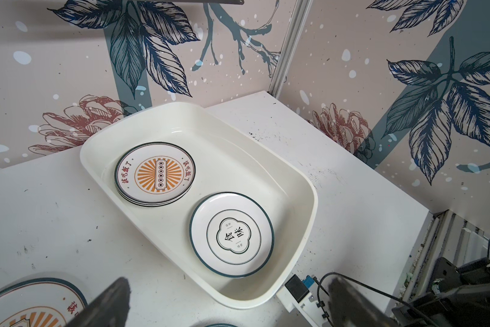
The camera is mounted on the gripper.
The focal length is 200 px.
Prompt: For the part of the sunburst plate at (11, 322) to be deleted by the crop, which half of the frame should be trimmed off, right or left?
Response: Left

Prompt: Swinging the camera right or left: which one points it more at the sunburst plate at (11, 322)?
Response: Left

